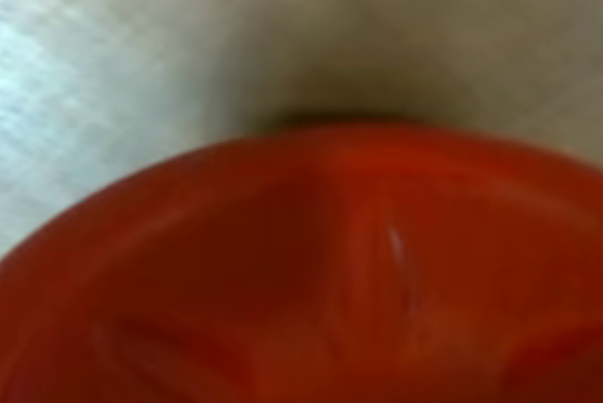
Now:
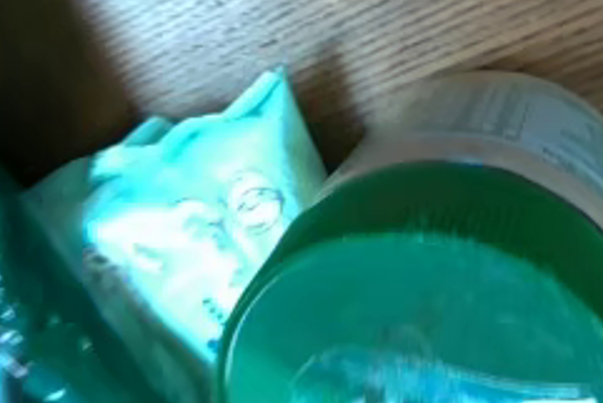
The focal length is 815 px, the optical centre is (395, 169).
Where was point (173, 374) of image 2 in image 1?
out of view
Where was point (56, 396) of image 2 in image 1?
out of view
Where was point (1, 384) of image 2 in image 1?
out of view
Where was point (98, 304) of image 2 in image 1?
out of view
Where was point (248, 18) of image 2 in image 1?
out of view
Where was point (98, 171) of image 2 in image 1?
out of view
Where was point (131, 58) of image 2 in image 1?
out of view
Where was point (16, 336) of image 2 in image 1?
out of view
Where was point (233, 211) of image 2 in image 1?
out of view
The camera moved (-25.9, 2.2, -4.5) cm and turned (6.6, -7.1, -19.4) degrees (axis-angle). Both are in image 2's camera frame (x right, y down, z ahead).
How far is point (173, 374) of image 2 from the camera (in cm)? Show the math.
Same point in image 1: out of view, so can't triangulate
Depth by eye ~ 19.7 cm
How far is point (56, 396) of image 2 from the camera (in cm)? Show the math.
Same point in image 1: out of view, so can't triangulate
Depth by eye ~ 19.3 cm
